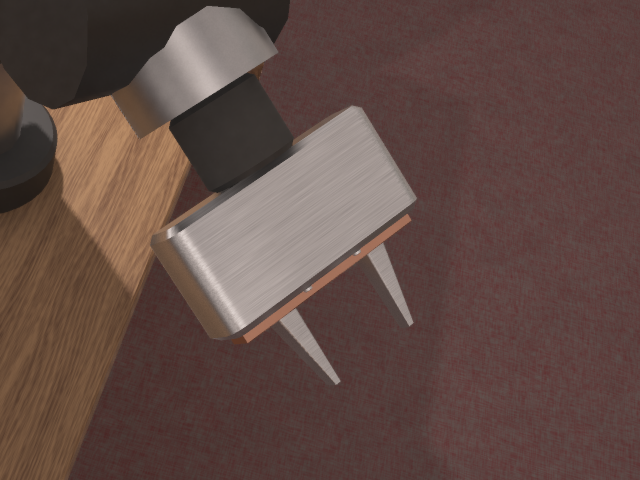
Tell me which of the surface at (169, 368) and the surface at (5, 87) sits nearer to the lens.
Answer:
The surface at (5, 87).
Compare the depth of the surface at (590, 158) and the surface at (357, 265); which is closer to the camera?
Answer:
The surface at (357, 265).
What's the camera-distance offset of the surface at (349, 60) beyond the surface at (221, 287)?
Answer:
1.87 m.
How far apart are the surface at (221, 287) and the surface at (169, 368) in real space, point to point?
Answer:
1.22 m.
I want to know how far the surface at (59, 119) is from the camera.
Answer:
1.05 m.
